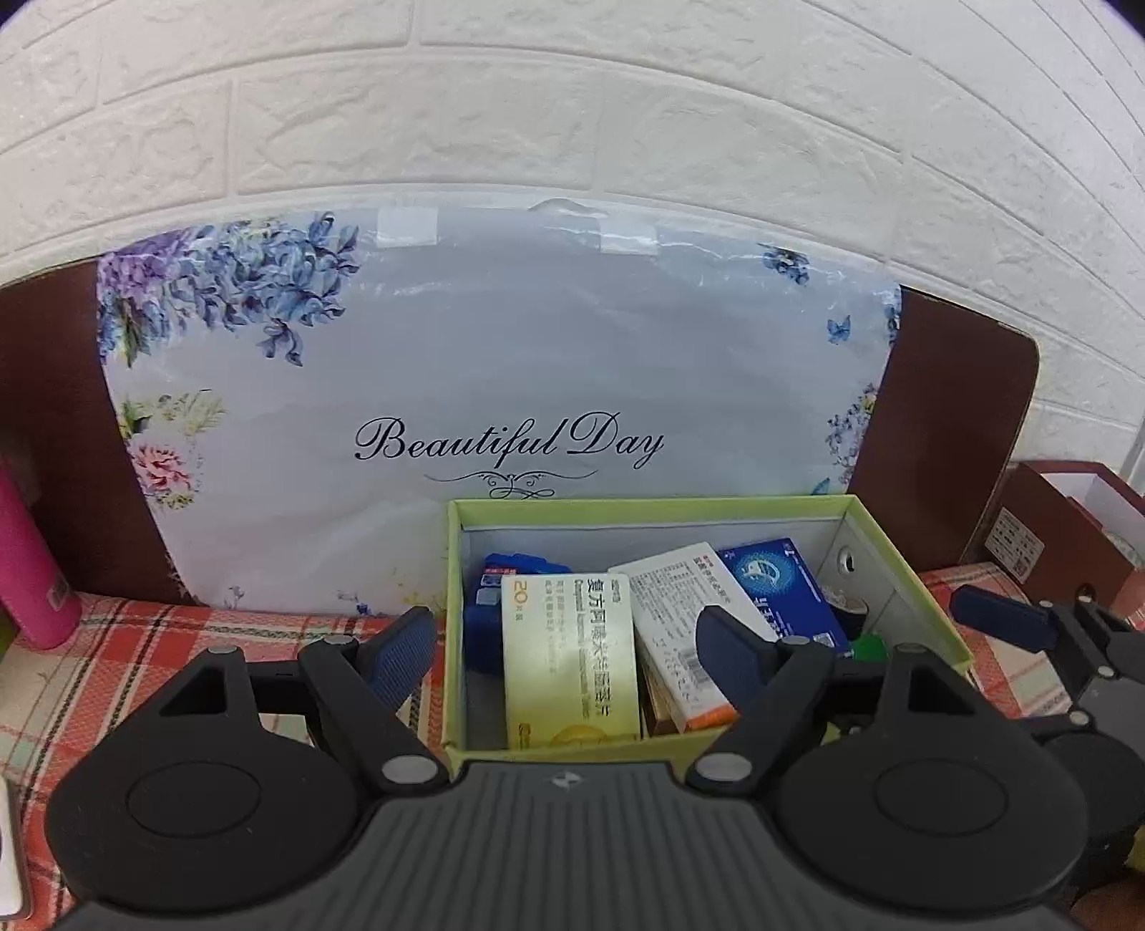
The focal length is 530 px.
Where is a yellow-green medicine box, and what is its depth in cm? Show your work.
Position in the image: (570, 651)
Edges: (504, 663), (634, 656)
Size in pixels = sqrt((634 - 504)**2 + (663 - 656)**2) = 130 px
Actual size ~ 6.5 cm
Distance from the camera = focal length * actual size / size in pixels = 530 * 6.5 / 130 = 26.5 cm
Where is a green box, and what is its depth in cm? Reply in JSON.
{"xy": [841, 541], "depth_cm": 35.8}
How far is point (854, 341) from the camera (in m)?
0.289
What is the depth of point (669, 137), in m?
0.234
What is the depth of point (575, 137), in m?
0.230
